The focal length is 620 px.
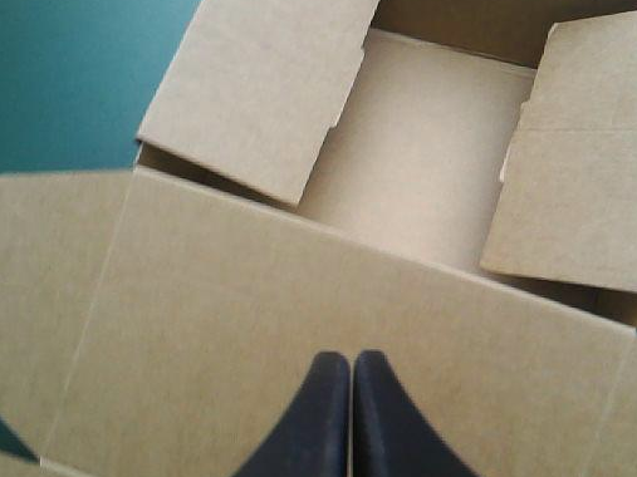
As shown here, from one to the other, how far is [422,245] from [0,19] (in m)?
0.395

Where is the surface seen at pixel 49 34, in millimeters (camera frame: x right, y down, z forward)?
(-218, -166, 514)

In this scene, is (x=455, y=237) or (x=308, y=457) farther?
(x=455, y=237)

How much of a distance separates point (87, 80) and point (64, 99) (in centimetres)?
2.3

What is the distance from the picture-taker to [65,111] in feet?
1.602

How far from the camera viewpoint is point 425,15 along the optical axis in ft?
1.450

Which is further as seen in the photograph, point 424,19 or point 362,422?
point 424,19

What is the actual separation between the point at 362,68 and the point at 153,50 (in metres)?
0.167

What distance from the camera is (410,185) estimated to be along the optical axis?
0.436 metres

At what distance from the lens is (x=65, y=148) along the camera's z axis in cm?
47.7

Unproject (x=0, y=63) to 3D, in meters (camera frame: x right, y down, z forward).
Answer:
(-0.254, -0.141, 0.509)

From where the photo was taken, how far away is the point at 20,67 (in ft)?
1.660

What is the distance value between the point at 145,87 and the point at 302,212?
166mm

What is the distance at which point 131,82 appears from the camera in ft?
1.610

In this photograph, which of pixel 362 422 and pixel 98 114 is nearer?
pixel 362 422

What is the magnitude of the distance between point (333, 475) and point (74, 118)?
46.3 cm

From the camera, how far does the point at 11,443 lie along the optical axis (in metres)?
0.405

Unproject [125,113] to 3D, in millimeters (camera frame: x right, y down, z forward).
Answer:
(-148, -96, 482)

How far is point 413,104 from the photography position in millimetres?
456

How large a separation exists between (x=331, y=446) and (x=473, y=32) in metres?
0.410

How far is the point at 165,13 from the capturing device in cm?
51.0
